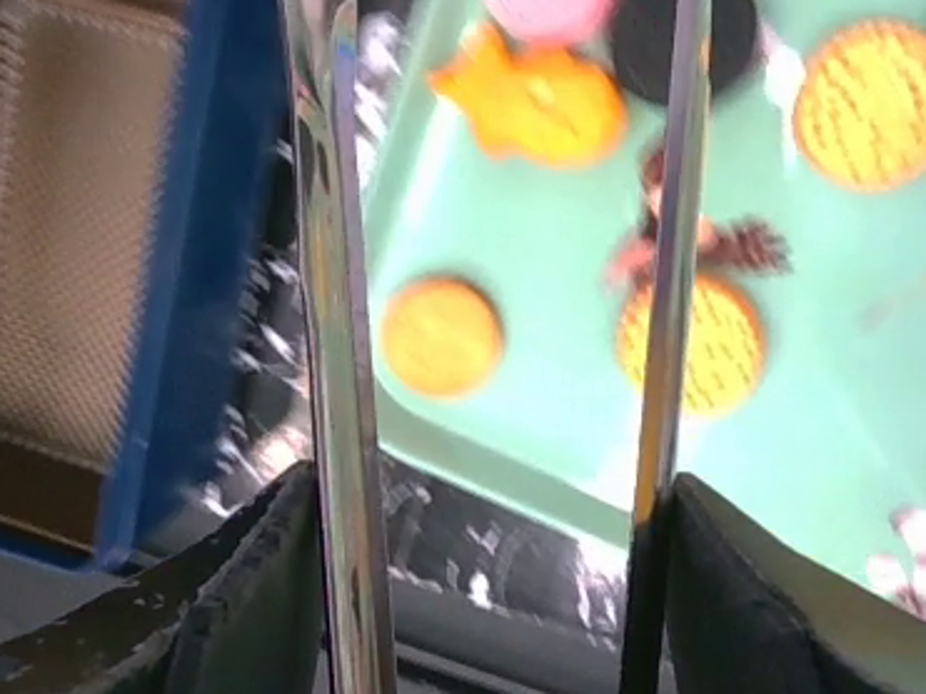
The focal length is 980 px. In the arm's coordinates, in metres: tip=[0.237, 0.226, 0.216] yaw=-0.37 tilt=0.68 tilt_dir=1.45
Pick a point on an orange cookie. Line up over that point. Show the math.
Orange cookie: at (443, 328)
Spot straight below the gripper: (614, 302)
Gap right in the image ~ -0.061 m
Gap up in the image ~ -0.010 m
Image right, in the arm's axes = (cos(yaw), sin(yaw)) = (cos(-0.37), sin(-0.37)) = (0.932, -0.362)
Image up, in the arm's axes = (-sin(yaw), cos(yaw)) = (0.362, 0.932)
Move = gap right * image right + gap up * image up = -0.061 * (0.932, -0.362) + (-0.010) * (0.362, 0.932) = (-0.060, 0.013) m
Target = tip + move = (0.237, 0.226) + (-0.060, 0.013) = (0.177, 0.239) m
Distance to move = sqrt((-0.060)**2 + 0.013**2) = 0.061 m
Lined up before the move (within 0.02 m)? 0.061 >= 0.02, so no
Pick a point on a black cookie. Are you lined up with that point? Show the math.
Black cookie: at (642, 23)
Spot straight below the gripper: (614, 302)
Gap right in the image ~ 0.009 m
Gap up in the image ~ 0.089 m
Image right, in the arm's axes = (cos(yaw), sin(yaw)) = (cos(-0.37), sin(-0.37)) = (0.932, -0.362)
Image up, in the arm's axes = (-sin(yaw), cos(yaw)) = (0.362, 0.932)
Move = gap right * image right + gap up * image up = 0.009 * (0.932, -0.362) + 0.089 * (0.362, 0.932) = (0.041, 0.080) m
Target = tip + move = (0.237, 0.226) + (0.041, 0.080) = (0.278, 0.306) m
Distance to move = sqrt(0.041**2 + 0.080**2) = 0.090 m
Lined up (within 0.02 m)? 0.090 >= 0.02, so no
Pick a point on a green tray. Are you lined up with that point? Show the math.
Green tray: at (864, 423)
Spot straight below the gripper: (614, 302)
Gap right in the image ~ 0.085 m
Gap up in the image ~ -0.041 m
Image right, in the arm's axes = (cos(yaw), sin(yaw)) = (cos(-0.37), sin(-0.37)) = (0.932, -0.362)
Image up, in the arm's axes = (-sin(yaw), cos(yaw)) = (0.362, 0.932)
Move = gap right * image right + gap up * image up = 0.085 * (0.932, -0.362) + (-0.041) * (0.362, 0.932) = (0.064, -0.069) m
Target = tip + move = (0.237, 0.226) + (0.064, -0.069) = (0.301, 0.157) m
Distance to move = sqrt(0.064**2 + (-0.069)**2) = 0.094 m
Lined up (within 0.02 m)? 0.094 >= 0.02, so no
